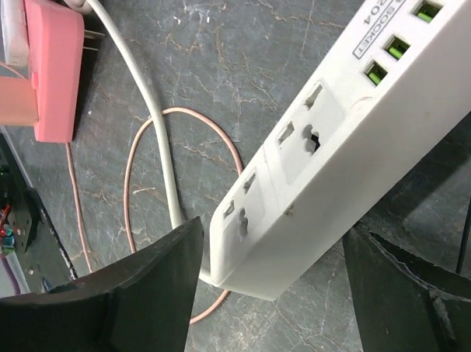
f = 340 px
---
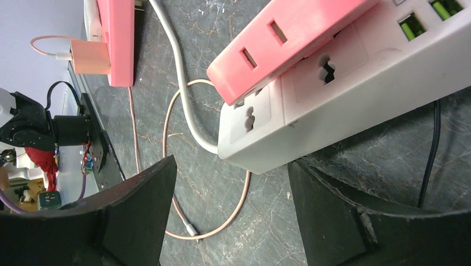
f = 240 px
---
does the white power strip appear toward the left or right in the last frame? right
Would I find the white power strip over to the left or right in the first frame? right
